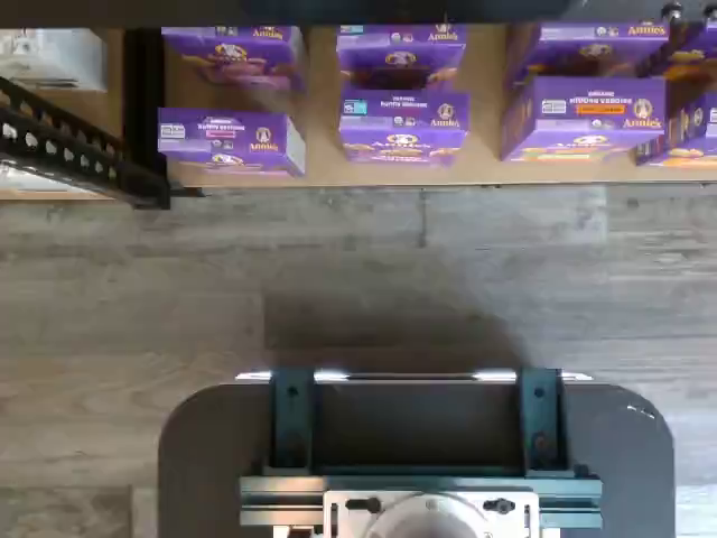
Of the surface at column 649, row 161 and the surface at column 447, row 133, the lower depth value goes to the surface at column 447, row 133.
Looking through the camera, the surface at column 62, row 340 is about 41.0 in away.
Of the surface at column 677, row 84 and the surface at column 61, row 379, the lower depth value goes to the surface at column 677, row 84.
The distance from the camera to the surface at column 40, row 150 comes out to 25.4 in.
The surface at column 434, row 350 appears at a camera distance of 40.2 in.
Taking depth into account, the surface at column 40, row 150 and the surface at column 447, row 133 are 16.3 in apart.
